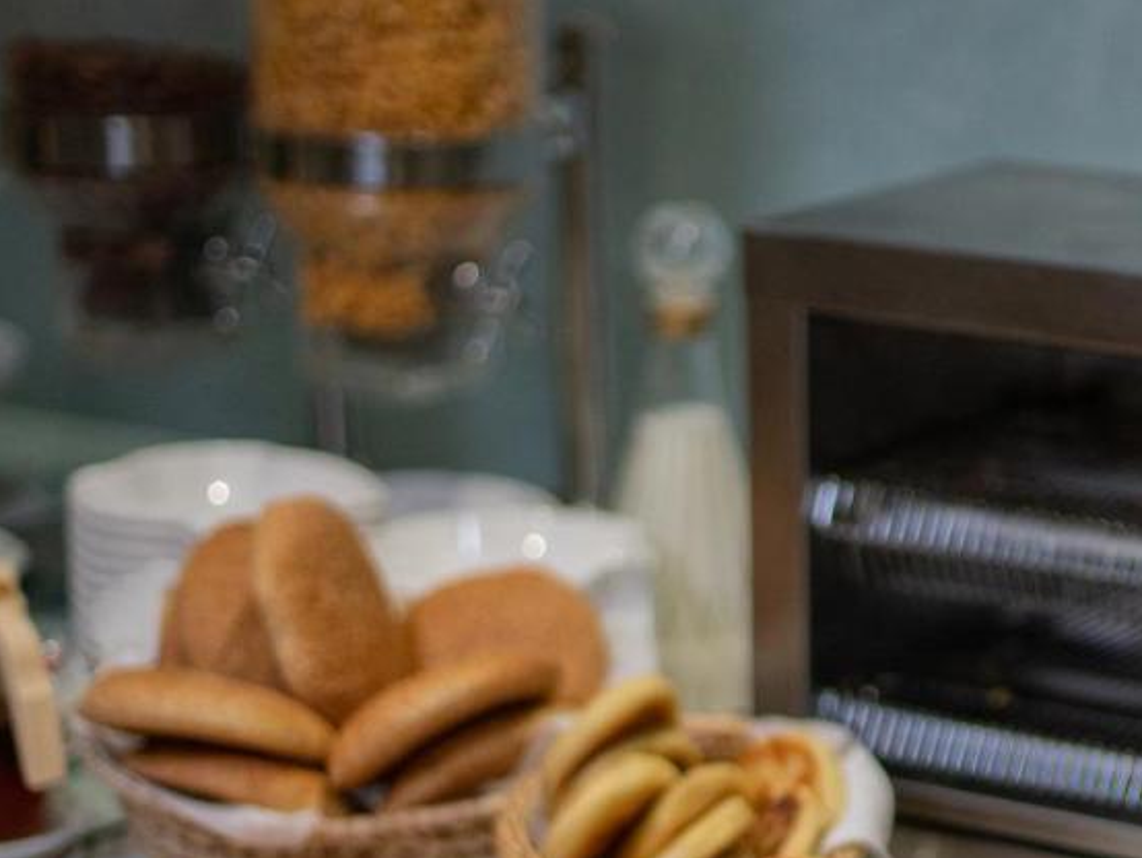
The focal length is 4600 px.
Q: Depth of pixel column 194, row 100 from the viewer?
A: ~2.81 meters
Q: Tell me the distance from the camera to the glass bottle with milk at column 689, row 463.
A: ~2.80 meters
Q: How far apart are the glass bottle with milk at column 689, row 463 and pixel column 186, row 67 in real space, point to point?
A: ~0.39 meters
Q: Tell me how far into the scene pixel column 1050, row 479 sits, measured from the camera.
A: ~2.60 meters
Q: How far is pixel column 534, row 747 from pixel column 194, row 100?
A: ~0.56 meters
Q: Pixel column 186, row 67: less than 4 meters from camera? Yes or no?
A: yes
